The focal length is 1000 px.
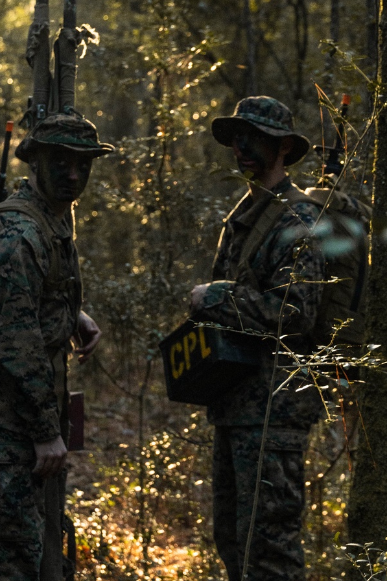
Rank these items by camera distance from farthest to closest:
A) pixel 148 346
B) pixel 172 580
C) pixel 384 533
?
pixel 148 346 > pixel 172 580 > pixel 384 533

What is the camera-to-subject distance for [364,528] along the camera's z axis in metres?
4.11

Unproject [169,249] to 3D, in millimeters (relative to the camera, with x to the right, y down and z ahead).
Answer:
(-180, -308, 7537)

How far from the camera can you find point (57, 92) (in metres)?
5.46

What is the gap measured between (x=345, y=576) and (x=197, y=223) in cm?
391

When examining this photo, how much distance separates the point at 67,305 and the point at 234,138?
4.03 feet

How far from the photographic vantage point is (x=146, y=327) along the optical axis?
763 centimetres

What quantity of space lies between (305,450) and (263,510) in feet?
1.23

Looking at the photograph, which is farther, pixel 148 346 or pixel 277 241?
pixel 148 346

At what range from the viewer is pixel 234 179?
3.80 metres

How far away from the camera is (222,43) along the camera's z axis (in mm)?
7183

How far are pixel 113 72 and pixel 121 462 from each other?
4.28 metres

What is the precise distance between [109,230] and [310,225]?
9.34m

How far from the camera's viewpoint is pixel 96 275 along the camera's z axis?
8661 mm

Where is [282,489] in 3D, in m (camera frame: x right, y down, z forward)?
(0.43, 0.96, 4.88)

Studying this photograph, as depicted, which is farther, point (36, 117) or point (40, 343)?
point (36, 117)

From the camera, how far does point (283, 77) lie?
15.7 m

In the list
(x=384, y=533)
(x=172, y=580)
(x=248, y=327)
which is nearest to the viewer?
(x=384, y=533)

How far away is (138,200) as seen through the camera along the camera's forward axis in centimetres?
751

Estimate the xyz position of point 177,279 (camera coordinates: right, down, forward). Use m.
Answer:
(-0.12, -0.09, 8.04)

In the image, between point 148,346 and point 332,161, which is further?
point 148,346

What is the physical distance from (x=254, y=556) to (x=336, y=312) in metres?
1.26

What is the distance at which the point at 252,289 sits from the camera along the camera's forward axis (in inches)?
194
